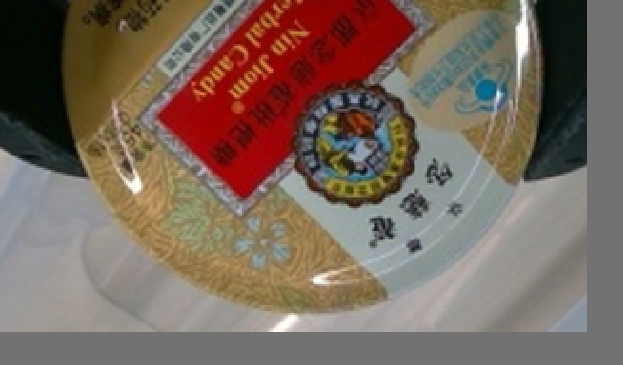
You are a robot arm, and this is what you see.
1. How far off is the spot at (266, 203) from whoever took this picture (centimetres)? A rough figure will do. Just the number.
8
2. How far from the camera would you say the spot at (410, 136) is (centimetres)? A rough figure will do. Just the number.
8
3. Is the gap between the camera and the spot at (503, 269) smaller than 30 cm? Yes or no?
Yes
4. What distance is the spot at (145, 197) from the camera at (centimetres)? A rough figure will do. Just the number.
9
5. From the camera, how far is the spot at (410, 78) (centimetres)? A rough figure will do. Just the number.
8
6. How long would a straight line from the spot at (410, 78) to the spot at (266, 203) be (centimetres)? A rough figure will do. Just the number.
3
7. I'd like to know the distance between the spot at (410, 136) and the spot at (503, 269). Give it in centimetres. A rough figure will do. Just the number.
19
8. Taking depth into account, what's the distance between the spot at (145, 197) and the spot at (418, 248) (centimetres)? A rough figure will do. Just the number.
4
